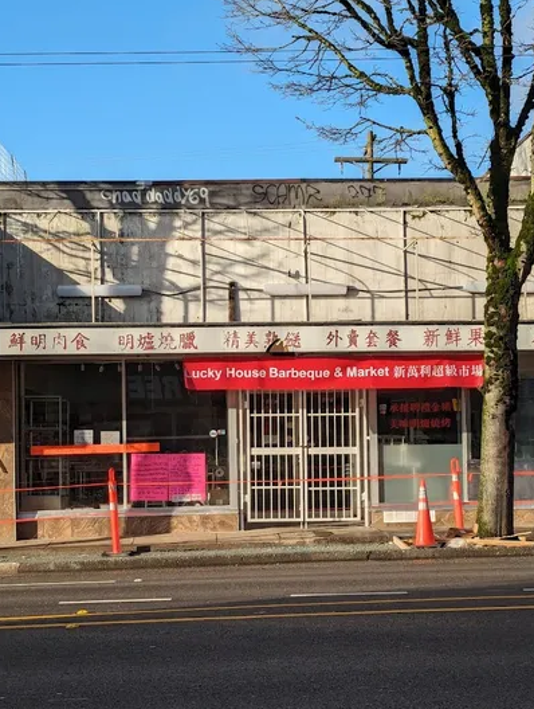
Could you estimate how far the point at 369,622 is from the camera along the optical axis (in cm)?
851

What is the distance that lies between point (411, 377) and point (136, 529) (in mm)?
5219

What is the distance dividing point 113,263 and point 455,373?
20.0 feet

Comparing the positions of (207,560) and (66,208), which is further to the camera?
(66,208)

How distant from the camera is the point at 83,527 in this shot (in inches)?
637

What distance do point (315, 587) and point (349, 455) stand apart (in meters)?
5.79

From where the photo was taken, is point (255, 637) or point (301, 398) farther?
point (301, 398)

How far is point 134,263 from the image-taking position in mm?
16800

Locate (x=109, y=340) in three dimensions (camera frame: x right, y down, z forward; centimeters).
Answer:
(-249, -22, 1546)

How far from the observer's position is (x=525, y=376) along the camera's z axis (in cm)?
1695

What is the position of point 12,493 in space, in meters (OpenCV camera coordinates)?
(-4.15, 2.27, 15.94)

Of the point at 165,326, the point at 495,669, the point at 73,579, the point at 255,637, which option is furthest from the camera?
the point at 165,326

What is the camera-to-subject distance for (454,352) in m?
16.1

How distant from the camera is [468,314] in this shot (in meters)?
17.0

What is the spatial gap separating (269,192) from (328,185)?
1.05m

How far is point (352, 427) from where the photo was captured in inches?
655

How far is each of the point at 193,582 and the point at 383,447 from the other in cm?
570

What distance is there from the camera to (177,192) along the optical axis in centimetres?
1716

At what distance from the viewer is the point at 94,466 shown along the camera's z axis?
16.5 meters

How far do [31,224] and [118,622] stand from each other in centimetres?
964

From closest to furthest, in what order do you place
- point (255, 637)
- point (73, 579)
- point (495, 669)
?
point (495, 669) → point (255, 637) → point (73, 579)

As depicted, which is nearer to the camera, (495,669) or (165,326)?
(495,669)

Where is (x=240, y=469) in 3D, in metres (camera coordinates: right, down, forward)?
(-0.44, 1.93, 16.44)
